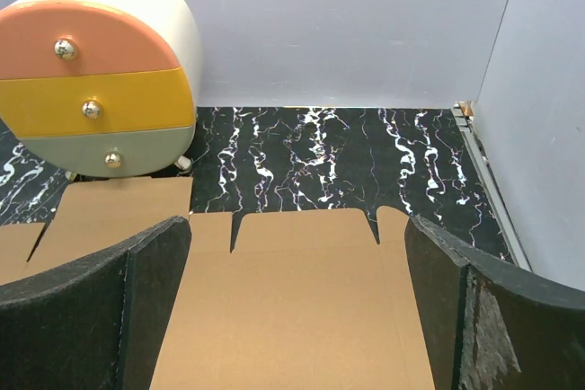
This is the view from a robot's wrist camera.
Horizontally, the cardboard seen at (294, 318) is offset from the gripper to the left.
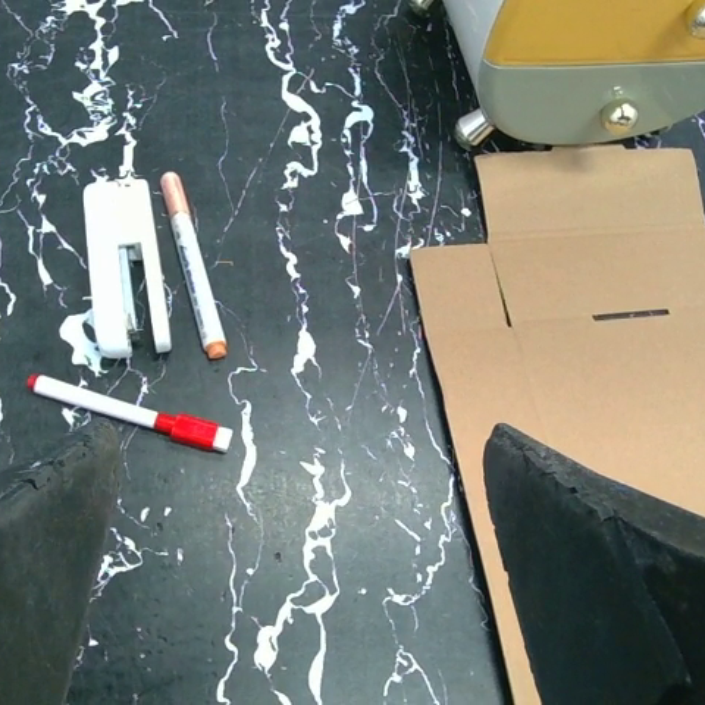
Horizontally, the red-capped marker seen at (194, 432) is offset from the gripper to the left.
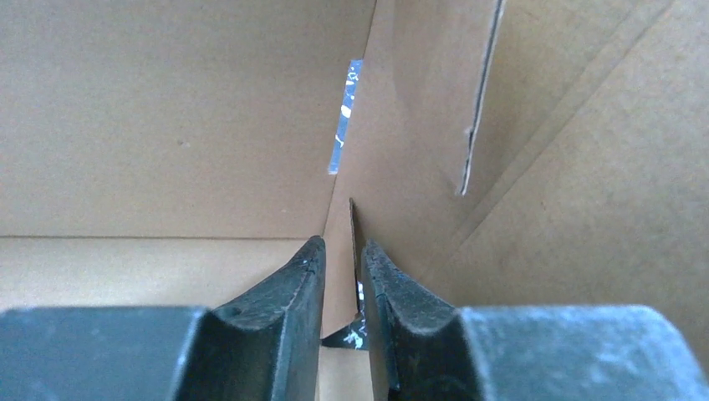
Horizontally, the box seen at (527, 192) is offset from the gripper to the right.
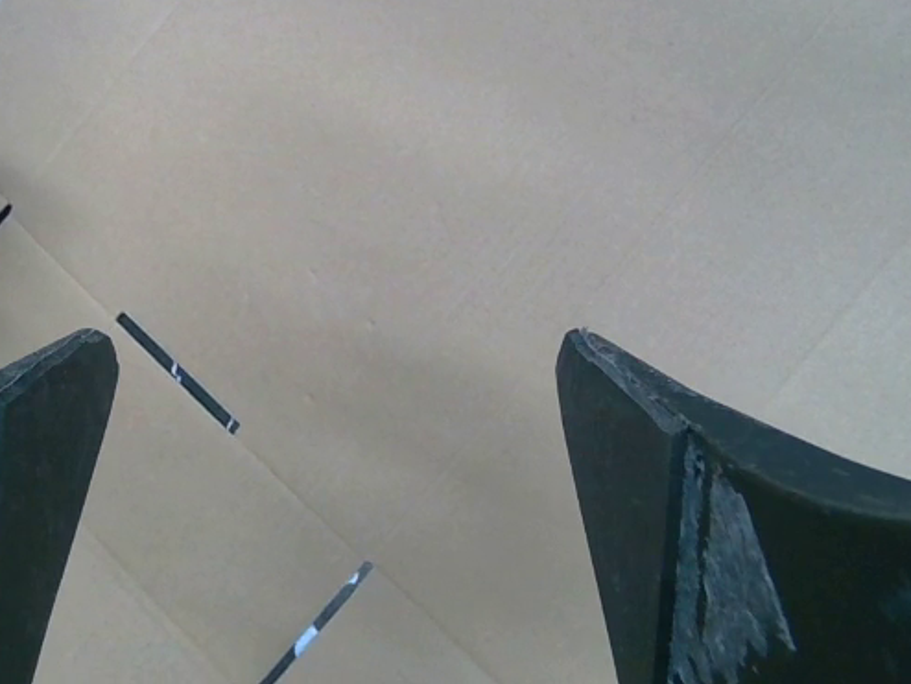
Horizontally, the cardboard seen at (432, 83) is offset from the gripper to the right.
